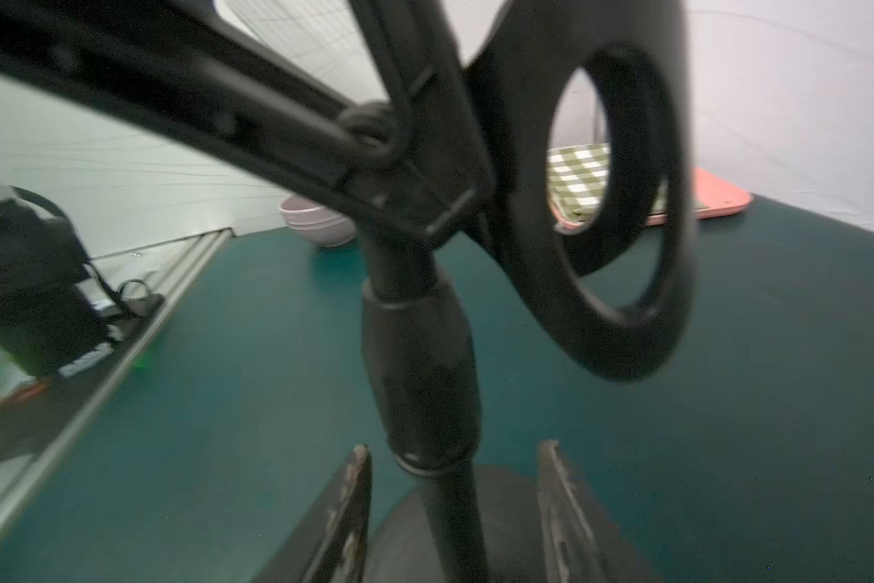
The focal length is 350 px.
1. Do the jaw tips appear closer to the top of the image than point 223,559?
yes
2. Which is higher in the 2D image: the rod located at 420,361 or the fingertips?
the rod located at 420,361
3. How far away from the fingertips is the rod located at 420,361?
0.043 m
